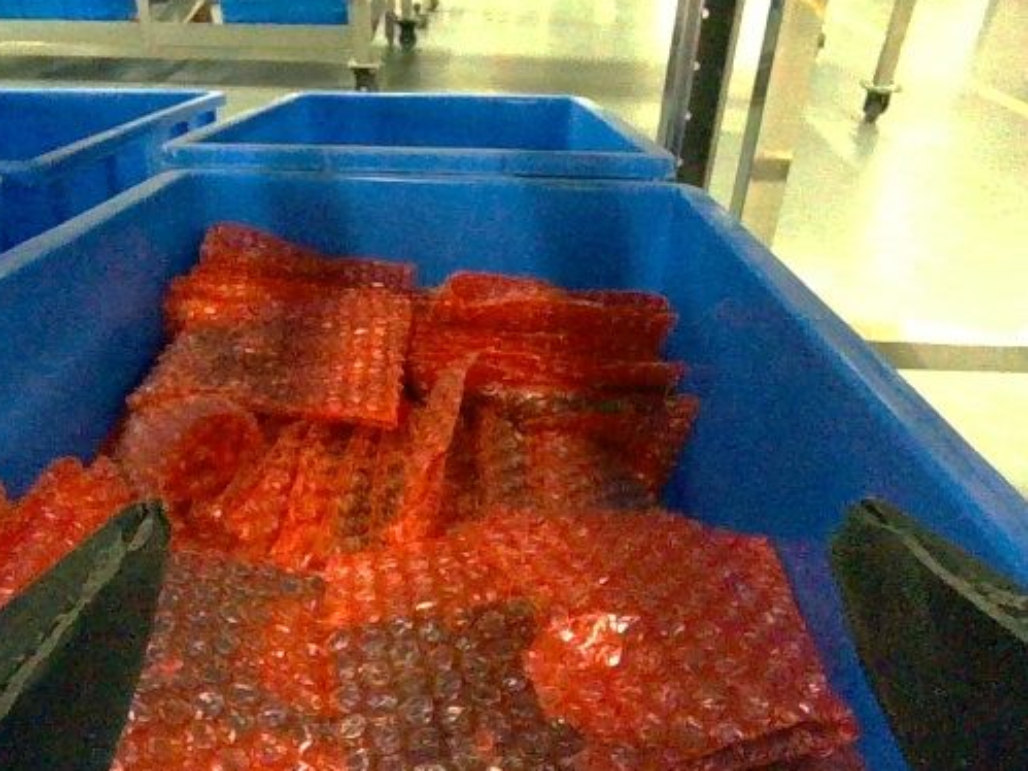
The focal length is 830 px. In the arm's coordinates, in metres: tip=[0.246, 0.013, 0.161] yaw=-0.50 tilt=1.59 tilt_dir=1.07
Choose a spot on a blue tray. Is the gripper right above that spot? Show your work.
Blue tray: pixel (3, 372)
Going straight down, the gripper lands: below the image
Offset right in the image ≈ -0.184 m
Offset up in the image ≈ 0.213 m
Image right, in the arm's axes = (cos(yaw), sin(yaw)) = (cos(-0.50), sin(-0.50)) = (0.878, -0.479)
Image up, in the arm's axes = (-sin(yaw), cos(yaw)) = (0.479, 0.878)
Move = offset right × image right + offset up × image up = -0.184 × (0.878, -0.479) + 0.213 × (0.479, 0.878) = (-0.060, 0.275) m
Target = tip + move = (0.246, 0.013) + (-0.060, 0.275) = (0.186, 0.288) m
Length of the move = √((-0.060)² + 0.275²) = 0.281 m
Lined up (within 0.02 m)? 0.281 ≥ 0.02, so no
